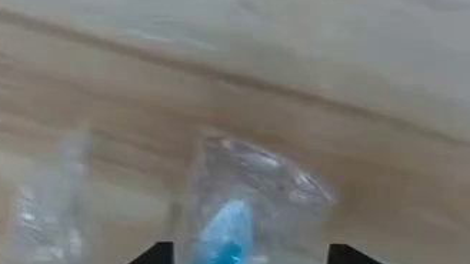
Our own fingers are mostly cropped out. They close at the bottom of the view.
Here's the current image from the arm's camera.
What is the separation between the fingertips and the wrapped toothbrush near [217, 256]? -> Around 1.9 centimetres to the wrapped toothbrush near [217, 256].
